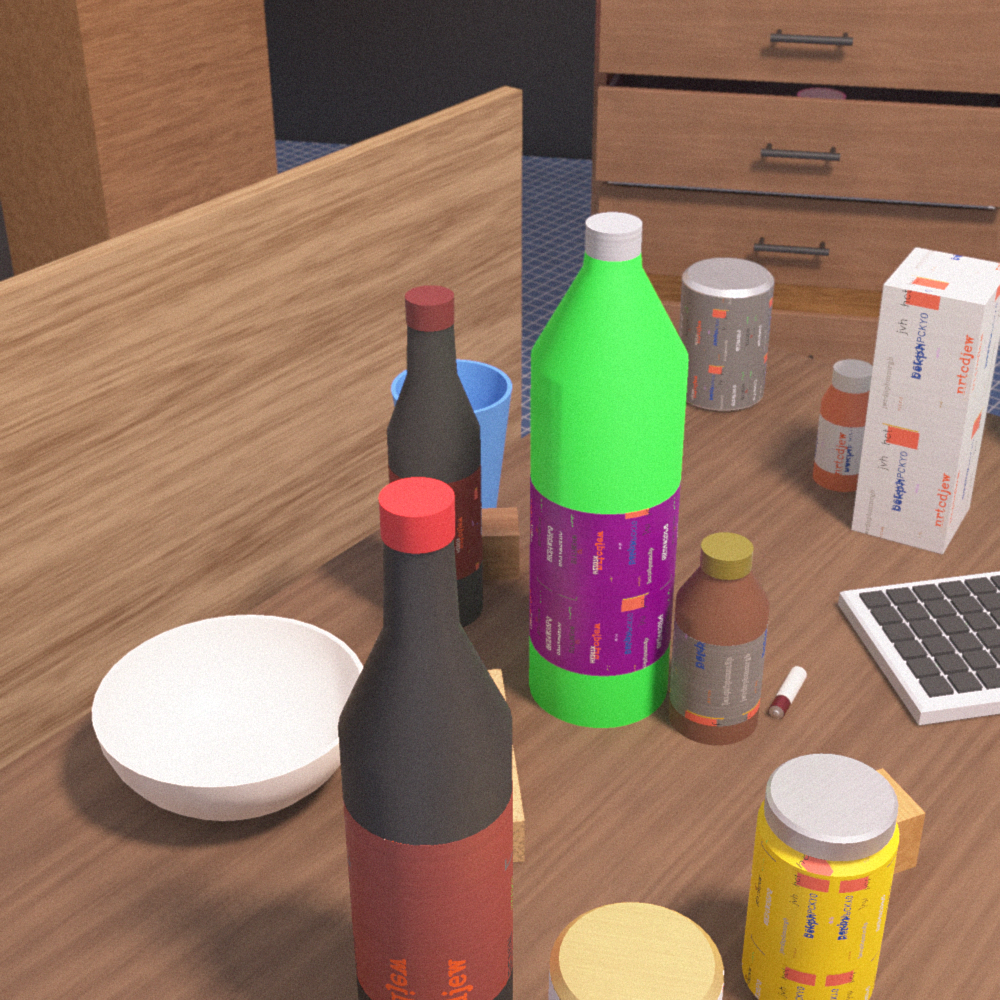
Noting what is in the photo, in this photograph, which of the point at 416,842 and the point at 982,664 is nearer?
the point at 416,842

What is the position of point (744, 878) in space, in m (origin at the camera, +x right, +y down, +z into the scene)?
(0.133, 0.206, 0.862)

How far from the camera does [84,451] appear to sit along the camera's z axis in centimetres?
120.6

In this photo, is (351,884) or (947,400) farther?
(947,400)

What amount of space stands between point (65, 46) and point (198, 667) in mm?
1881

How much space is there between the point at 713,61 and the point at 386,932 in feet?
5.46

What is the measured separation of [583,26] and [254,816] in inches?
117.52

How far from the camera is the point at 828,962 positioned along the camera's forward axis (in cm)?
74.9

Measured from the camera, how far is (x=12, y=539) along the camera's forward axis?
1.18m

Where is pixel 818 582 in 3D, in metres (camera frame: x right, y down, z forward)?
(0.222, 0.058, 1.103)

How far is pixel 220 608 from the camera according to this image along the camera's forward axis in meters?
1.39

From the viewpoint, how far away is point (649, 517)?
2.948 ft

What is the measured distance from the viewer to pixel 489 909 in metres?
0.71

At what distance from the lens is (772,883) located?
2.436ft

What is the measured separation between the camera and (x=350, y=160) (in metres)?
1.34

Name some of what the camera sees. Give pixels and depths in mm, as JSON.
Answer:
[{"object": "jar", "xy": [820, 880], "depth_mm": 723}]

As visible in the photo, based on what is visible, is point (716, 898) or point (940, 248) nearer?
point (716, 898)

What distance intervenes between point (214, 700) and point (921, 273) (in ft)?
1.79
